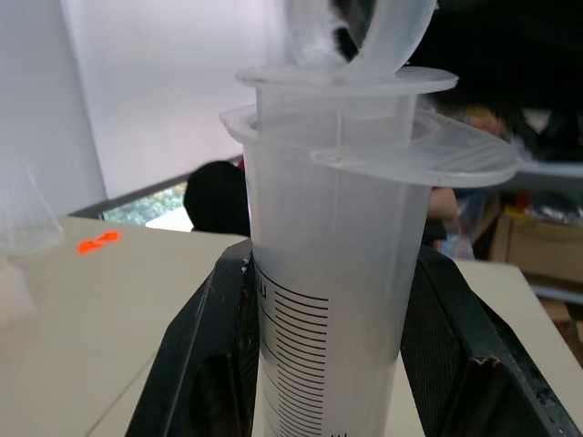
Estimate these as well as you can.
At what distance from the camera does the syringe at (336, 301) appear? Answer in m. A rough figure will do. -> 0.07
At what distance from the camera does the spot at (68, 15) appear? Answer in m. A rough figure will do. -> 0.75
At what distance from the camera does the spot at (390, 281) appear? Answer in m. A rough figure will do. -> 0.07
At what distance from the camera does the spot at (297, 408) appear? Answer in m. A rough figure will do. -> 0.08
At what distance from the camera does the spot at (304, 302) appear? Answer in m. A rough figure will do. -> 0.07
